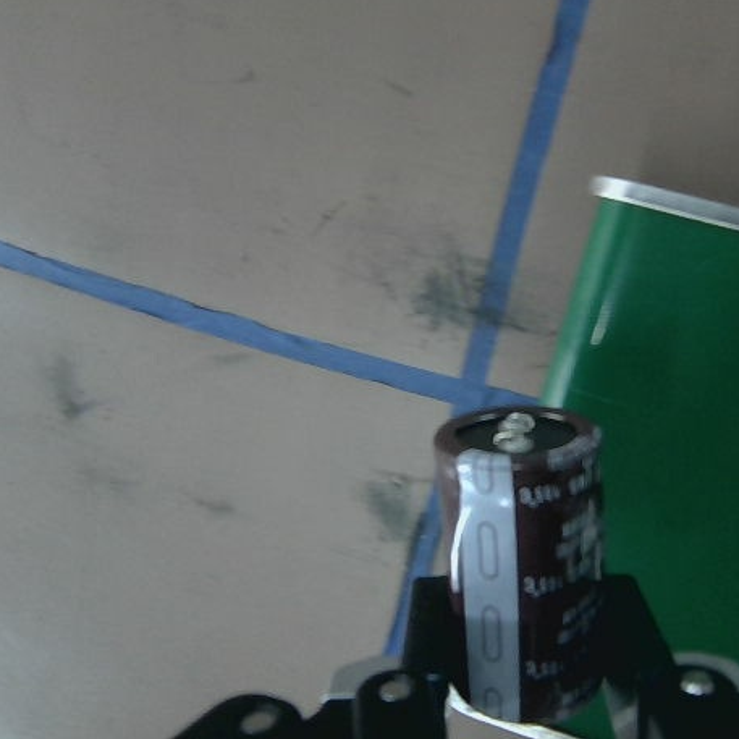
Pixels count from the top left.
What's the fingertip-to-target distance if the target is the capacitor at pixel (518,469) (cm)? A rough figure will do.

6 centimeters.

